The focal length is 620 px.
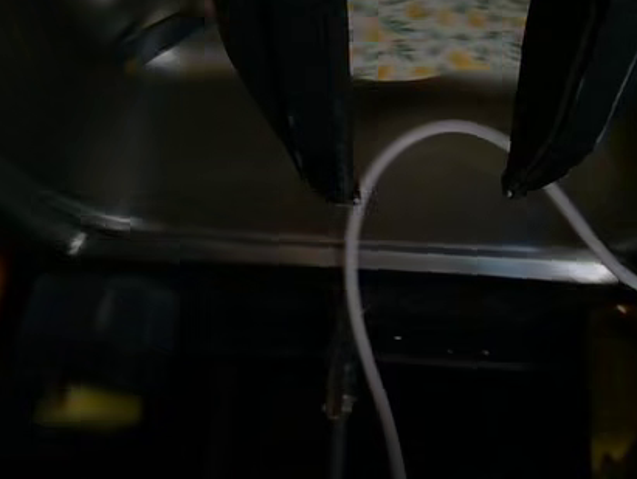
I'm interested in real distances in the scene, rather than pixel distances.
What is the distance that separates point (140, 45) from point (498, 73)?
11.91 inches

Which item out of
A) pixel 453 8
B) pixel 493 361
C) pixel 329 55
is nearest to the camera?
pixel 329 55

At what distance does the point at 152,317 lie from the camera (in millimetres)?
585

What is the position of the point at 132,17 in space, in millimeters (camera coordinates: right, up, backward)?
(-150, 180, -528)

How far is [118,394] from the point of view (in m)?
0.553

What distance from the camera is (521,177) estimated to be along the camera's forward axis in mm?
103

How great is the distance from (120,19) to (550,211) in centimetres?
39.2

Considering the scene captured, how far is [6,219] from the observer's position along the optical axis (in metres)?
0.476

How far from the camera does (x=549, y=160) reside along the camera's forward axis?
3.60 inches

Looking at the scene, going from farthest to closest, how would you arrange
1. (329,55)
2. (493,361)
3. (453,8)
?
(493,361) > (453,8) > (329,55)

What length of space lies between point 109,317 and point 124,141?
15.5cm

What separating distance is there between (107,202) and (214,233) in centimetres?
9.2

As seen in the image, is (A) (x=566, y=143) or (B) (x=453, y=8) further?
(B) (x=453, y=8)

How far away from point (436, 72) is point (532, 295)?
216 millimetres

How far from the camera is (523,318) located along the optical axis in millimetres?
568

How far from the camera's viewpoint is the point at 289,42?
0.246ft

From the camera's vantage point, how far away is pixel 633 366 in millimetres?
535

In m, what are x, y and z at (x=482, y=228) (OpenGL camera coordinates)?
(0.144, 0.010, -0.531)

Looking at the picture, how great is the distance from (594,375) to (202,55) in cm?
45.3

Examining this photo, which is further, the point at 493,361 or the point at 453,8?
the point at 493,361

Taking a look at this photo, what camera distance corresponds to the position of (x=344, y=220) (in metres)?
0.542

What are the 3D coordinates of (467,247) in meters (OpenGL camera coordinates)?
(0.130, -0.007, -0.529)

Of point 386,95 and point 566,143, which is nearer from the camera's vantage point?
point 566,143
